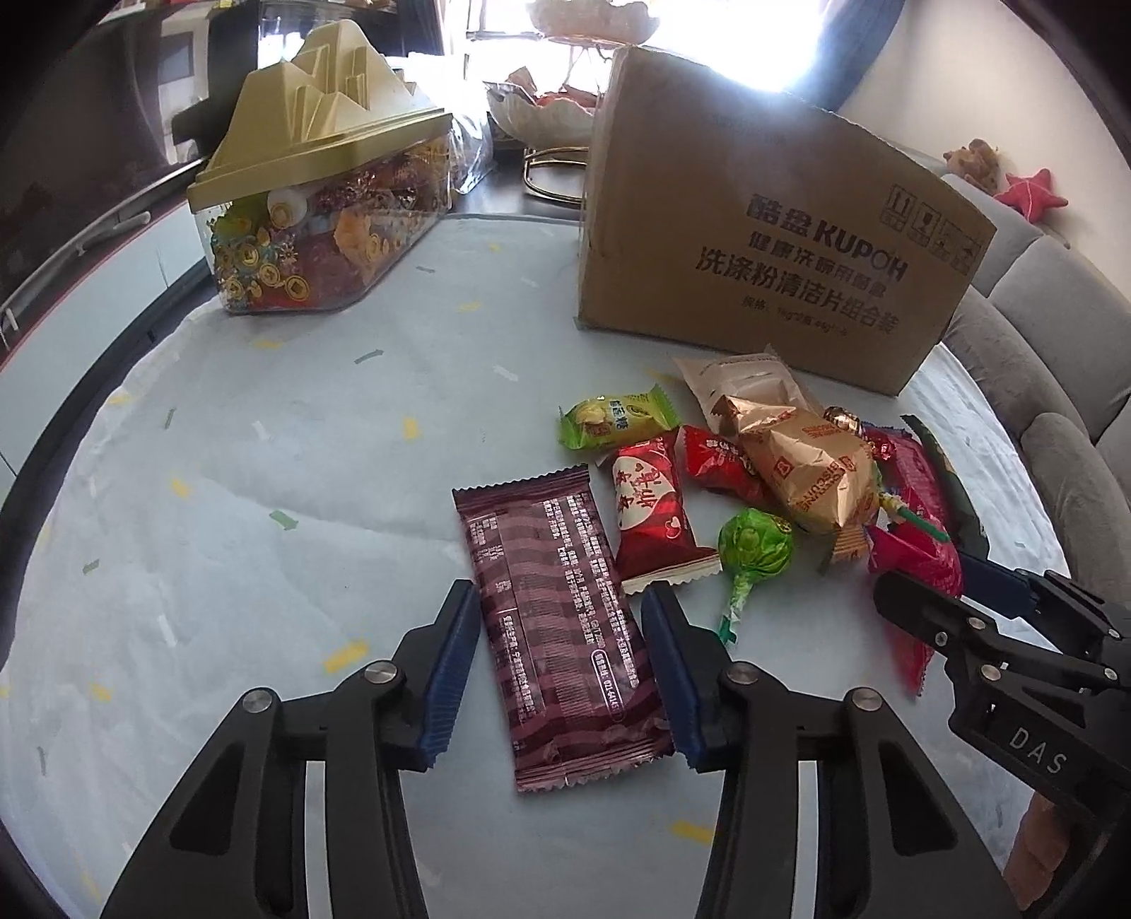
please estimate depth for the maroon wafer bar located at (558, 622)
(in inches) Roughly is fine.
5in
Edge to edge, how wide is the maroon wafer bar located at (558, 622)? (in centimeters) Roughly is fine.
4cm
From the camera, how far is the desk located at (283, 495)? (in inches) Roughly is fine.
5in
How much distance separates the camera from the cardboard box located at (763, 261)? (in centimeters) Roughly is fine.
18cm
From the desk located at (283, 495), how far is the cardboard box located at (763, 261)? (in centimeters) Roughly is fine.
23cm
